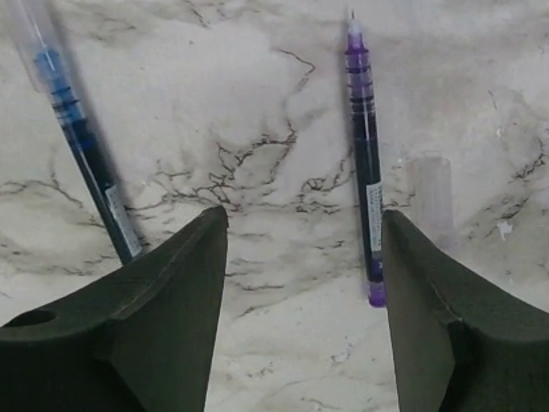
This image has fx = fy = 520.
If the translucent pen cap near [428, 168] slid straight away from the gripper, which way would it move across this image, left or right? -> right
Which side edge, right or left, could the translucent pen cap near [428, 168] reach with the shorter sideways trip? -> right
